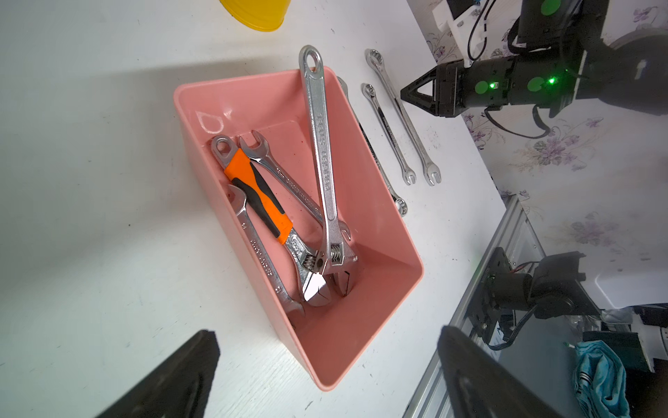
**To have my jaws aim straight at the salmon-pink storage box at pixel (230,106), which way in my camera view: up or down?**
up

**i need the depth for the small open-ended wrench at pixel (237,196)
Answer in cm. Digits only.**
23.5

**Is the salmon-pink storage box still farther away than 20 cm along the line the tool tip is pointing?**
No.

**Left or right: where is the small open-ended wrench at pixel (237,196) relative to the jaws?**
left

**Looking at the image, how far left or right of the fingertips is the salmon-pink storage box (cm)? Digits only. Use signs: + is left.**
9.0

